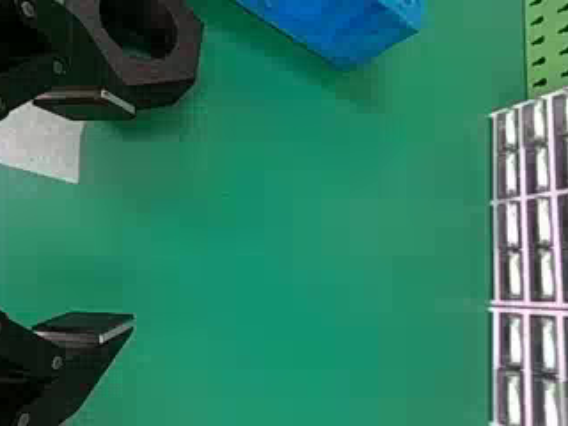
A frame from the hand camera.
the point at (125, 73) distance from viewpoint - 0.246 m
the point at (139, 329) distance to camera - 0.278 m
nearest pick (the point at (430, 70), the point at (167, 304)) - The point at (167, 304)
direct distance the point at (187, 103)–the point at (430, 70) - 0.393 m
3D dist the point at (139, 329) to the point at (167, 304) - 0.026 m
nearest to cam (the point at (522, 116)|the point at (233, 87)) - The point at (233, 87)
camera-to-point at (187, 103) distance - 0.325 m
